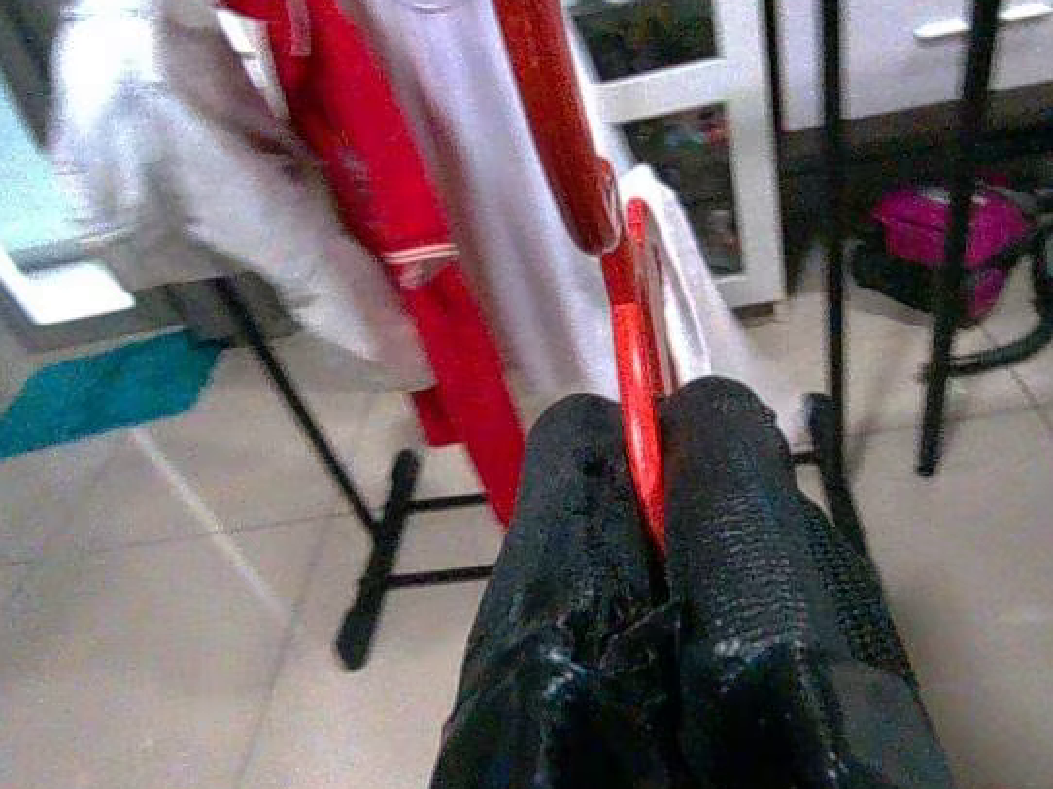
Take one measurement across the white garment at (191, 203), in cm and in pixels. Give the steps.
True span ≈ 19.6 cm
Edges: (105, 259), (294, 139)
Span in pixels = √((294 - 105)² + (259 - 139)²) = 224 px
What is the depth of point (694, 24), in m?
1.102
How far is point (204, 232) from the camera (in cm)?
65.8
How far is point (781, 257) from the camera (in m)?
1.304
